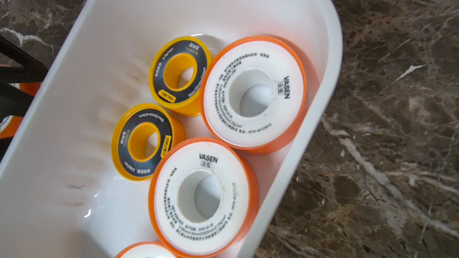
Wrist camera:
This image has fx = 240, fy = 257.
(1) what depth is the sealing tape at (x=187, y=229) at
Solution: About 15.0 cm
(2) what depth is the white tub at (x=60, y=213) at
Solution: About 18.9 cm
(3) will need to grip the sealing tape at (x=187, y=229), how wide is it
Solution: About 7.5 cm
